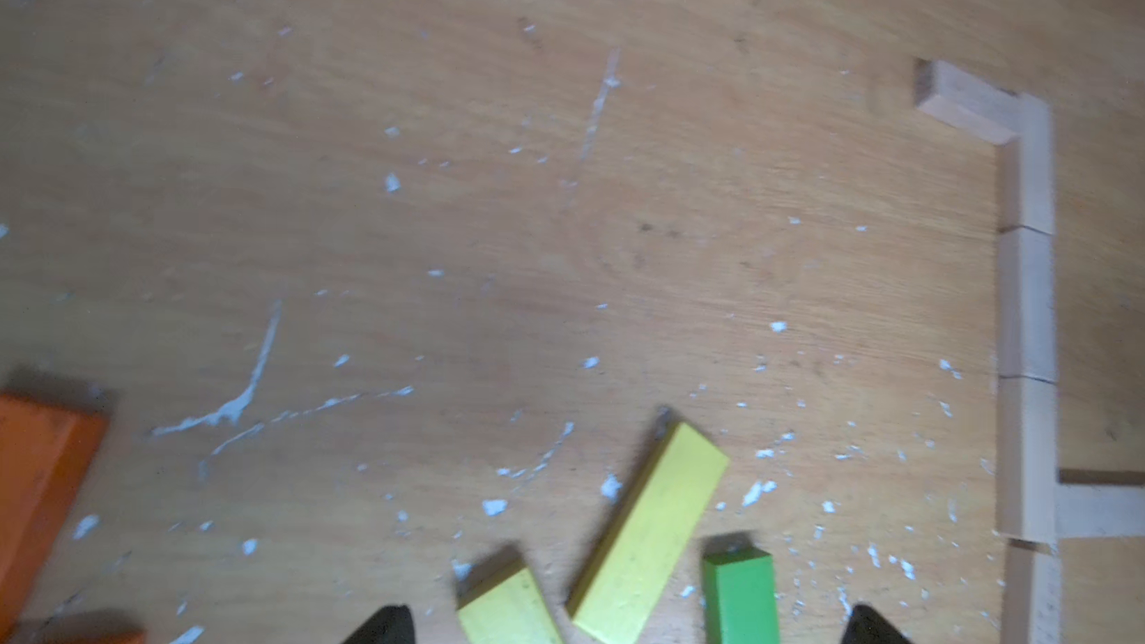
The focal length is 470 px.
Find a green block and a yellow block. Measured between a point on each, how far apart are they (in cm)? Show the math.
Green block: pixel (736, 584), depth ≈ 20.7 cm
Yellow block: pixel (630, 566), depth ≈ 19.3 cm
Offset in the image plane ≈ 4.9 cm
Depth offset = 20.7 − 19.3 = 1.4 cm
Distance = √(offset in the image plane² + depth offset²) = √(4.9² + 1.4²) = 5.1 cm
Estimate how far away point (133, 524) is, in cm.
15.5
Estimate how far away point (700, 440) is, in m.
0.209
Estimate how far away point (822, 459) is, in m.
0.246
